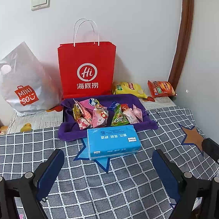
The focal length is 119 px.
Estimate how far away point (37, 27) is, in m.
0.348
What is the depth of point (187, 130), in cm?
46.6
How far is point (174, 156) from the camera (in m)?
0.370
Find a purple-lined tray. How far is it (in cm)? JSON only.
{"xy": [70, 134], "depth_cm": 37.4}
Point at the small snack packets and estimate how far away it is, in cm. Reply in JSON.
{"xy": [102, 113], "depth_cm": 40.9}
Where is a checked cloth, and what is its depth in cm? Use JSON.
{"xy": [129, 186], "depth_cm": 28.5}
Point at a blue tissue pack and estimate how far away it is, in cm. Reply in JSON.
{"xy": [113, 141], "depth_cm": 34.1}
